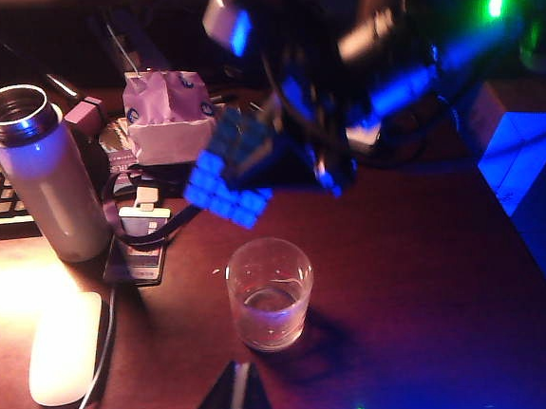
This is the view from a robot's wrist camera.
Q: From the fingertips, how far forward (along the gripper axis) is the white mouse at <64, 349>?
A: Ignoring sideways offset, the white mouse at <64, 349> is ahead of the fingertips along the gripper's pointing direction by 22.6 centimeters.
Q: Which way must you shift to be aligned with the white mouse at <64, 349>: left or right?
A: Measured against the claw, the white mouse at <64, 349> lies left.
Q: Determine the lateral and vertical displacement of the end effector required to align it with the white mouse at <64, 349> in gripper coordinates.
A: Aligning the claw with the white mouse at <64, 349> in the tool frame takes 20.2 centimeters to the left and 25.1 centimeters down.
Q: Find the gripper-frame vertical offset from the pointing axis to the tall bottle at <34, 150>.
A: The up/down move of the end effector in its own frame that lines it up with the tall bottle at <34, 150> is 6.5 centimeters down.
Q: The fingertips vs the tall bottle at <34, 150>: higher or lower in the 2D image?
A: The fingertips are lower in the 2D image.
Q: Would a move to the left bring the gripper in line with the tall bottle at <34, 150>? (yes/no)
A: Yes.
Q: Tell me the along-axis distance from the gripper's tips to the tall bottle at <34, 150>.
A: Counting only the direction the gripper points, the tall bottle at <34, 150> is ahead of the jaw tips by 27.6 centimeters.
